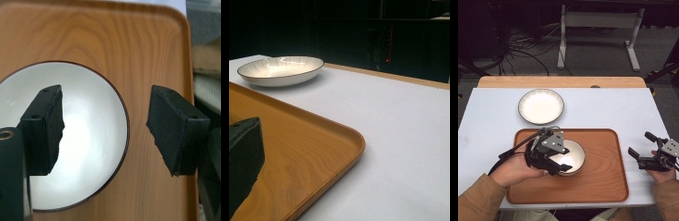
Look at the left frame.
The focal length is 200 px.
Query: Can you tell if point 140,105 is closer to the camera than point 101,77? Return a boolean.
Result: false
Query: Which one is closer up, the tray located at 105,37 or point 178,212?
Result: The closer one is point 178,212.
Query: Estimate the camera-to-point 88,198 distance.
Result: Close to 134 millimetres.
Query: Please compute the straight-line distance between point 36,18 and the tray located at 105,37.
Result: approx 98 millimetres
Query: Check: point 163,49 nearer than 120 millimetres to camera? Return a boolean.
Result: false
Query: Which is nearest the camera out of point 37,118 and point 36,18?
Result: The closer one is point 37,118.
